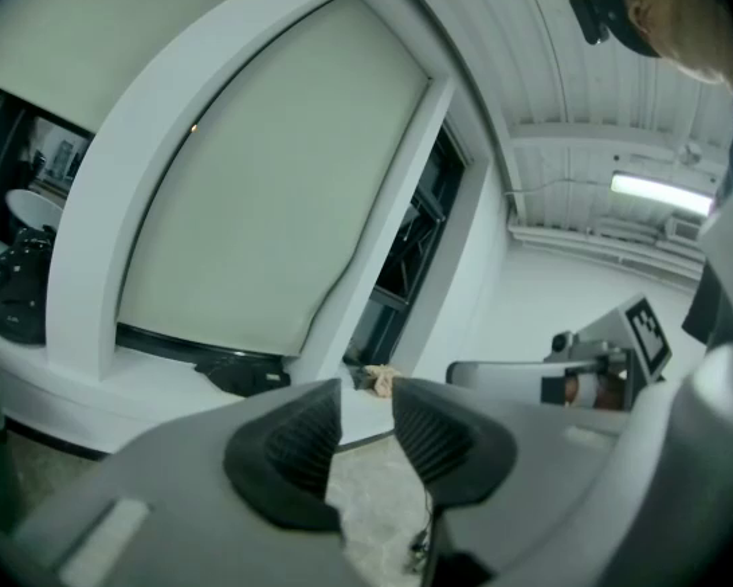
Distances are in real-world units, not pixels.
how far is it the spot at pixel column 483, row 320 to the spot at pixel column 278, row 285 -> 224.8 centimetres
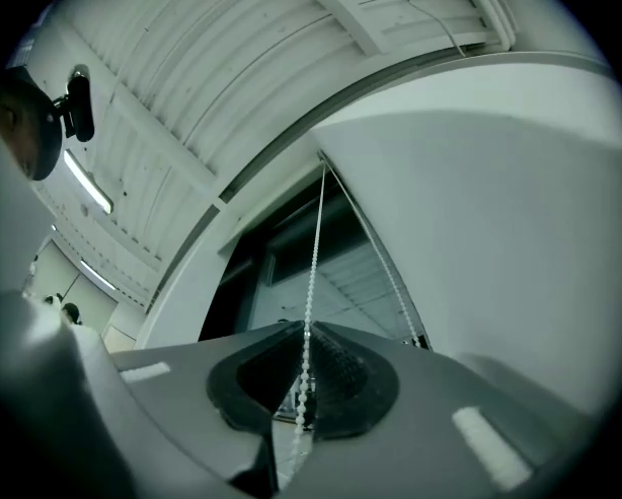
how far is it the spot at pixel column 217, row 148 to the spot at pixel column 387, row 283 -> 264.8 centimetres
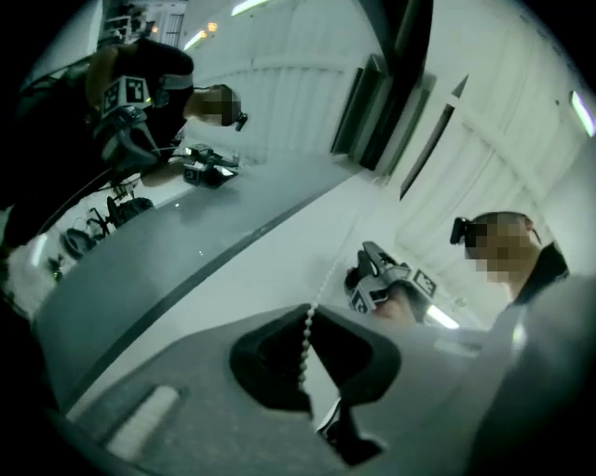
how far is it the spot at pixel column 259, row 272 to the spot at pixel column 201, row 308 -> 13.1 centimetres
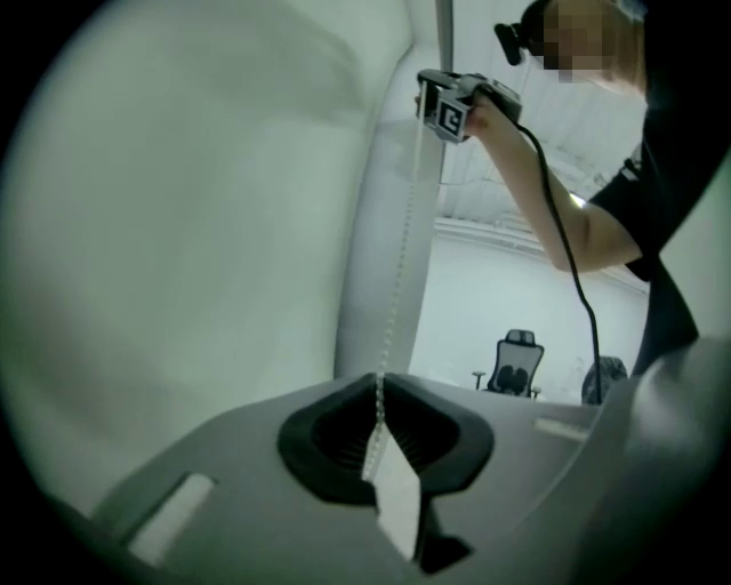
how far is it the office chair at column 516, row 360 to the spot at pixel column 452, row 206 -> 205.4 centimetres
